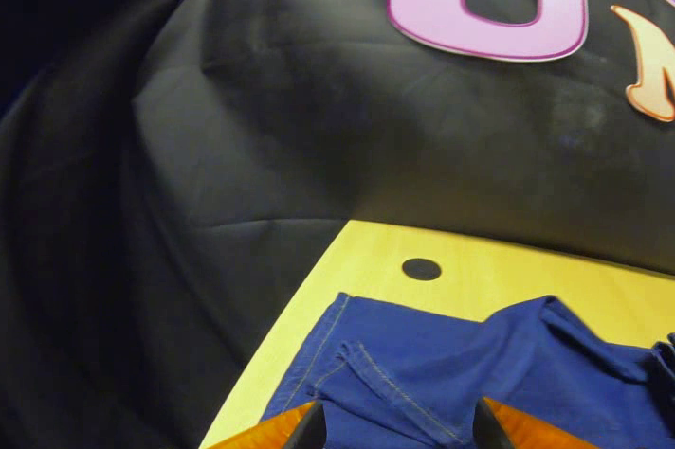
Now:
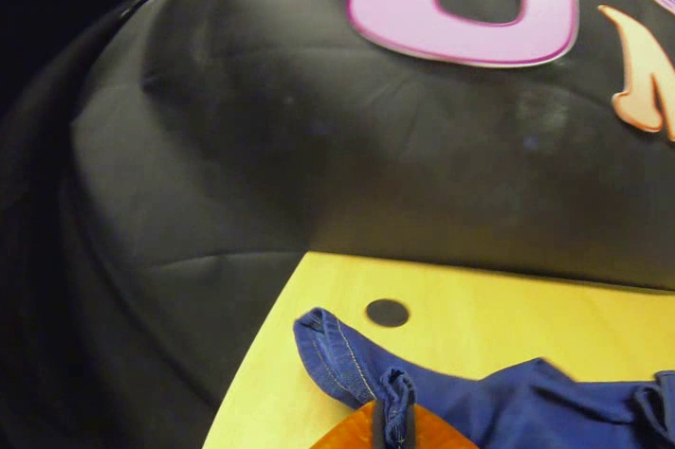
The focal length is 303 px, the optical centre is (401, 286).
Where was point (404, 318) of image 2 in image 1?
[435, 274]
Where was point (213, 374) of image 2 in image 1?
[248, 330]
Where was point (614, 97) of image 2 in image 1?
[628, 88]
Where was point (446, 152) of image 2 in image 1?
[476, 135]
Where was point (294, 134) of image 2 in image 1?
[344, 116]
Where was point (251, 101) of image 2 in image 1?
[305, 87]
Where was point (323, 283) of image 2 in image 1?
[362, 249]
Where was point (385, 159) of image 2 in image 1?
[423, 139]
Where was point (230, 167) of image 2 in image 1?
[285, 143]
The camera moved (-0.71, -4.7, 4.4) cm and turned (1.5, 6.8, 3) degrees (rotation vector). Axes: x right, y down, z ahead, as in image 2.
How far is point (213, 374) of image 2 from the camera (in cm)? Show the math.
Same point in image 1: (248, 330)
Lens distortion: too large to triangulate
Estimated depth ≈ 55.3 cm
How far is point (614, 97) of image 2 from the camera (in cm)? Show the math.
Same point in image 1: (628, 88)
Lens distortion: too large to triangulate
Estimated depth ≈ 24.8 cm
